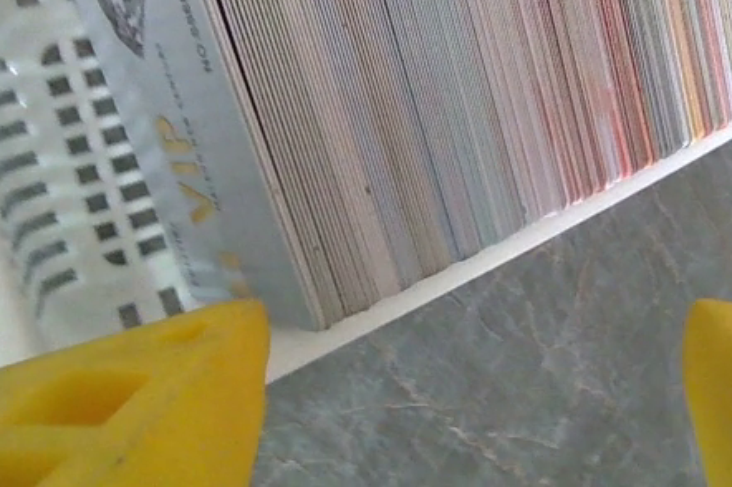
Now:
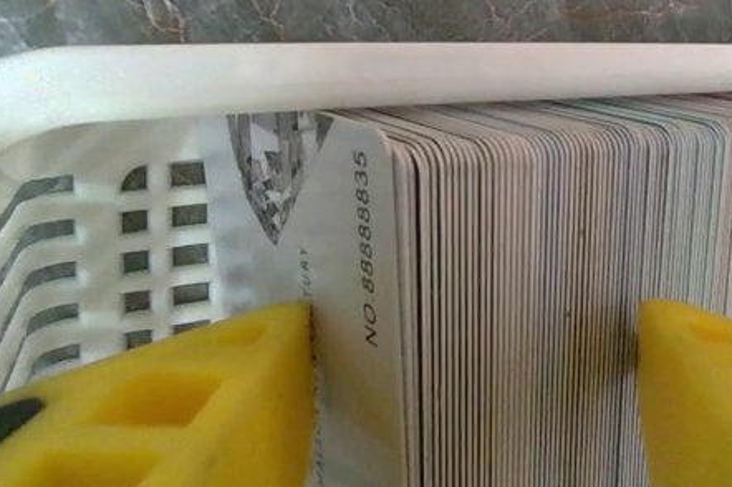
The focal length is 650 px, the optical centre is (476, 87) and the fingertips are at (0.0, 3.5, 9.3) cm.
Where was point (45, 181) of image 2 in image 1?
out of view
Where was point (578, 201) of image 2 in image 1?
out of view
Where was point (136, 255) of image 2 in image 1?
[68, 111]
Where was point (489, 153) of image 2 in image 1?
out of view
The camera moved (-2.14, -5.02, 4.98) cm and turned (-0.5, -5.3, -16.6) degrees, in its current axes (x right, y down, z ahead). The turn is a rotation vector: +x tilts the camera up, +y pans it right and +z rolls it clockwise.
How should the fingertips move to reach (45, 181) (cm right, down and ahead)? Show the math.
In image 1: out of view, so can't triangulate
Estimated depth ~ 10.1 cm
Right of the camera = (x - centre x) * depth / focal length = (45 - 476) * 10.1 / 650 = -6.7 cm
Down from the camera = (y - centre y) * depth / focal length = (181 - 87) * 10.1 / 650 = 1.5 cm
Offset = (right, down, depth) - fingertips = (-6.7, 1.5, 10.1) - (0.0, 3.5, 9.3) = (-6.7, -2.0, 0.8) cm
Between the fingers? no
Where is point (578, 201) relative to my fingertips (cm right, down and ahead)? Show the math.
In image 1: out of view, so can't triangulate
Estimated depth ~ 8.3 cm
Right of the camera = (x - centre x) * depth / focal length = (578 - 476) * 8.3 / 650 = 1.3 cm
Down from the camera = (y - centre y) * depth / focal length = (201 - 87) * 8.3 / 650 = 1.5 cm
Offset = (right, down, depth) - fingertips = (1.3, 1.5, 8.3) - (0.0, 3.5, 9.3) = (1.3, -2.0, -1.0) cm
Between the fingers? no
